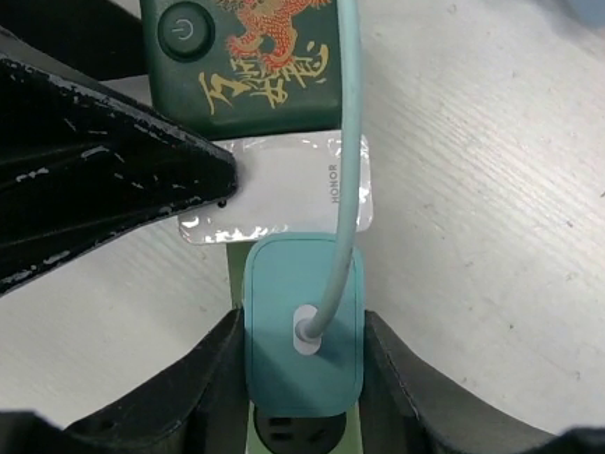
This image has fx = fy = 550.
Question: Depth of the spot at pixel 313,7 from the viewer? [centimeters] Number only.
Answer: 14.6

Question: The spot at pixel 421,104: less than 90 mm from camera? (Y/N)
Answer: N

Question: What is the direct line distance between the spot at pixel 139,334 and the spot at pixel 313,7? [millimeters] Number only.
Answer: 171

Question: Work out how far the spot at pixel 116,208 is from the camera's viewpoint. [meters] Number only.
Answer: 0.136

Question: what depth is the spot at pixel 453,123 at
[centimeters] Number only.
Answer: 22.7

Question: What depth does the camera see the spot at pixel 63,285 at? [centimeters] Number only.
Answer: 25.8

